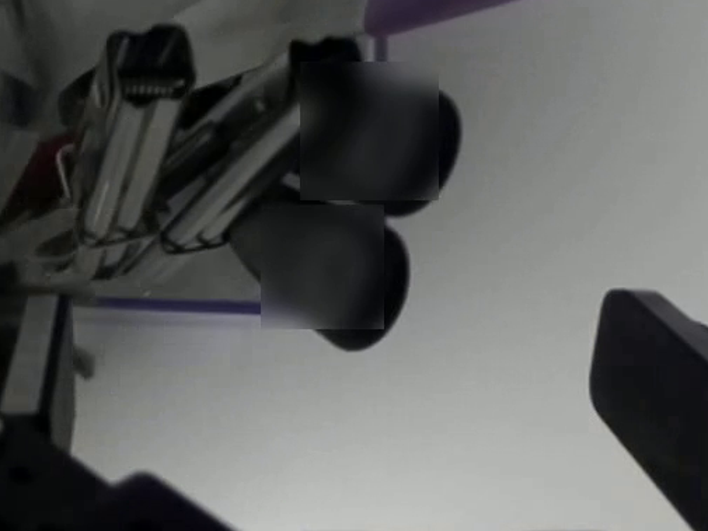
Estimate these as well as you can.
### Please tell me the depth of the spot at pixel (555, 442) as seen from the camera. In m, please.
Approximately 0.398 m.

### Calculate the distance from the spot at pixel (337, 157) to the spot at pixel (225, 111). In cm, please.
Approximately 4.1 cm.

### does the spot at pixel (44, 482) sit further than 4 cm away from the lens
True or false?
True.

